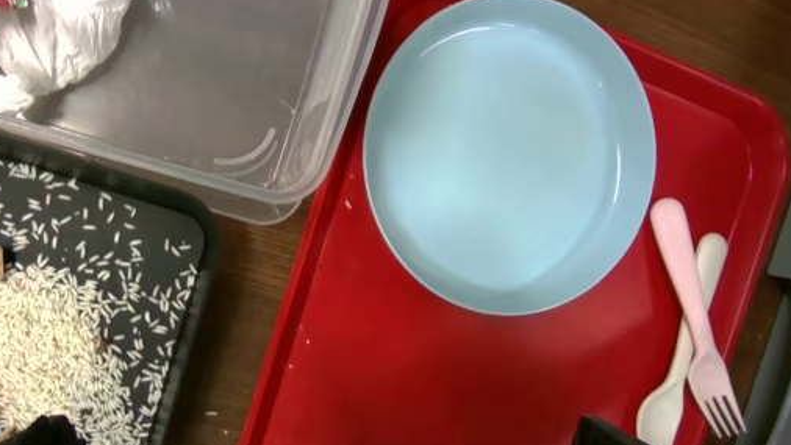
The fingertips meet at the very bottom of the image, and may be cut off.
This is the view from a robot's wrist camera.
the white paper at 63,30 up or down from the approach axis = up
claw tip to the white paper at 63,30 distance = 9.8 inches
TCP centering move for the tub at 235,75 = left 2.0 inches / up 1.7 inches
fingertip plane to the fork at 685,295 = 8.5 inches
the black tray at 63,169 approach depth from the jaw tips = 7.5 inches
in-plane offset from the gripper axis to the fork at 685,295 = right 9.2 inches / down 3.6 inches
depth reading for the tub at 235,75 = 11.1 inches
